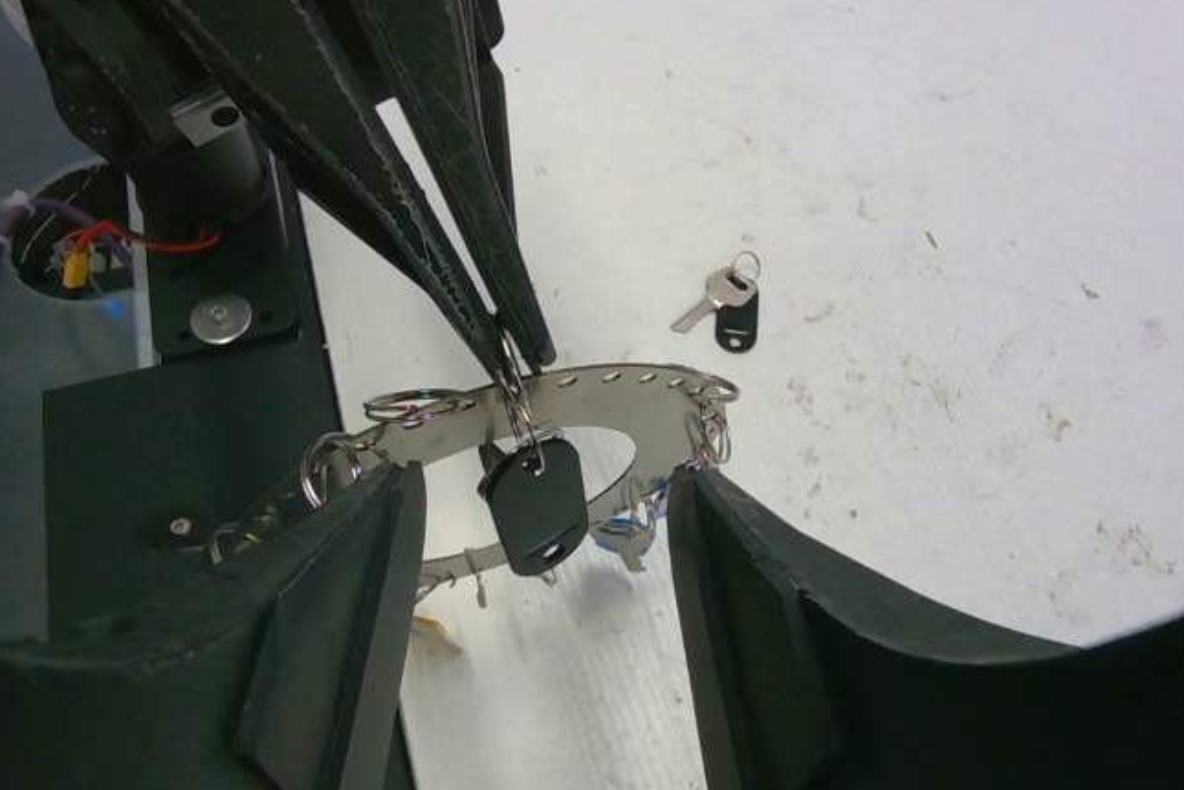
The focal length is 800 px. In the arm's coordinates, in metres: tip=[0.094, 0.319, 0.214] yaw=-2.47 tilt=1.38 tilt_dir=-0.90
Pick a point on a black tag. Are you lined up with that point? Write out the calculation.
Black tag: at (536, 501)
Spot straight below the gripper: (541, 528)
Offset right in the image ~ -0.002 m
Offset up in the image ~ 0.004 m
Image right, in the arm's axes = (cos(yaw), sin(yaw)) = (cos(-2.47), sin(-2.47)) = (-0.783, -0.622)
Image up, in the arm's axes = (-sin(yaw), cos(yaw)) = (0.622, -0.783)
Move = offset right * image right + offset up * image up = -0.002 * (-0.783, -0.622) + 0.004 * (0.622, -0.783) = (0.004, -0.002) m
Goal = tip + move = (0.094, 0.319) + (0.004, -0.002) = (0.098, 0.317) m
Distance to move = sqrt(0.004**2 + (-0.002)**2) = 0.004 m
Lined up (within 0.02 m)? 0.004 < 0.02, so yes
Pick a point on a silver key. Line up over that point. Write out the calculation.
Silver key: at (730, 290)
Spot straight below the gripper: (541, 528)
Offset right in the image ~ 0.103 m
Offset up in the image ~ 0.198 m
Image right, in the arm's axes = (cos(yaw), sin(yaw)) = (cos(-2.47), sin(-2.47)) = (-0.783, -0.622)
Image up, in the arm's axes = (-sin(yaw), cos(yaw)) = (0.622, -0.783)
Move = offset right * image right + offset up * image up = 0.103 * (-0.783, -0.622) + 0.198 * (0.622, -0.783) = (0.043, -0.219) m
Goal = tip + move = (0.094, 0.319) + (0.043, -0.219) = (0.137, 0.100) m
Distance to move = sqrt(0.043**2 + (-0.219)**2) = 0.223 m
Lined up before moving (within 0.02 m)? 0.223 >= 0.02, so no
